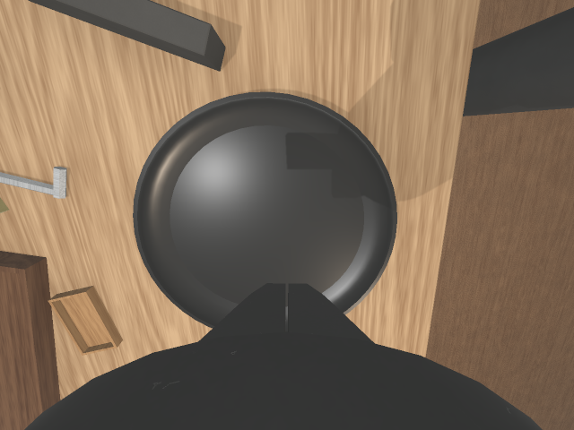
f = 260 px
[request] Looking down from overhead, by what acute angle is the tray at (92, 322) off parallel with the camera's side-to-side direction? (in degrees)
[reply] 77
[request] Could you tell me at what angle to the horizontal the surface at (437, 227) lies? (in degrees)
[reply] 0
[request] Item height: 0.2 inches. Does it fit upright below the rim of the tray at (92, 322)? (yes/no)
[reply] Yes.
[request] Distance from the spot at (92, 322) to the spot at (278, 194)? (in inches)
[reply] 9.7
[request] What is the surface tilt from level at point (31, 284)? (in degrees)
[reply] 89
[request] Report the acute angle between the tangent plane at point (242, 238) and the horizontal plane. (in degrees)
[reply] 0
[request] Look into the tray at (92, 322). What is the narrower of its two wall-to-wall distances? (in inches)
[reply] 1.4
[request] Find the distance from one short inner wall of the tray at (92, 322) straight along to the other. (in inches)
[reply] 2.7
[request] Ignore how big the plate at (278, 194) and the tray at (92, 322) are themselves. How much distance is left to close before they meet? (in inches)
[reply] 3.0
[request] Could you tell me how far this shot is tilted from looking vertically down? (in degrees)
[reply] 18
